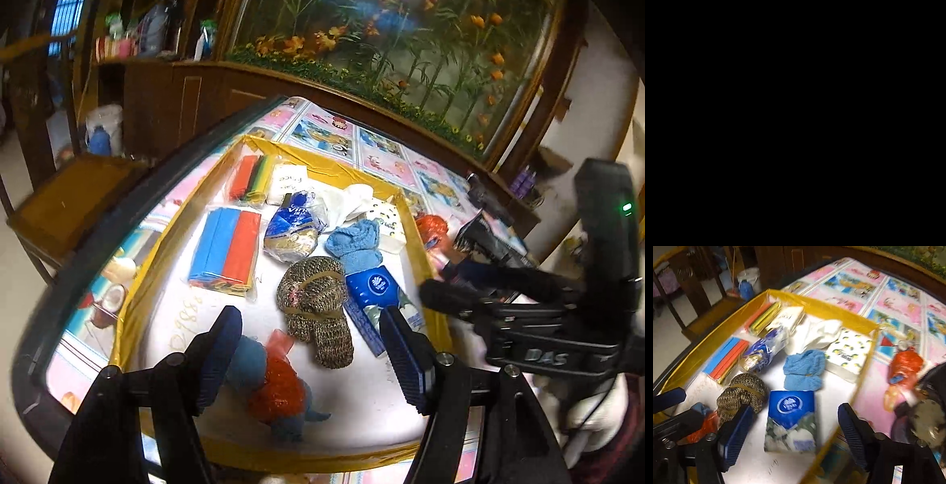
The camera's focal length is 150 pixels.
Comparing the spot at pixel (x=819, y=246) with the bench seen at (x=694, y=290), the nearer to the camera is the bench seen at (x=694, y=290).
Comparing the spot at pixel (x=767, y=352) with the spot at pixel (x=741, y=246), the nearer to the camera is the spot at pixel (x=767, y=352).
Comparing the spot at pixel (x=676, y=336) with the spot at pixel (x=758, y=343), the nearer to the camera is the spot at pixel (x=758, y=343).
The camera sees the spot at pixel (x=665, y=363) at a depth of 112 cm.
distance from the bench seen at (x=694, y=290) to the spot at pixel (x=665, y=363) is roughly 91 cm
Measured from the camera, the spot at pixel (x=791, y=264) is 124 cm away.
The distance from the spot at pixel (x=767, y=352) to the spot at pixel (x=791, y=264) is 140 cm.
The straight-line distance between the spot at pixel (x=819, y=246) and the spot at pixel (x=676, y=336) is 175 cm.
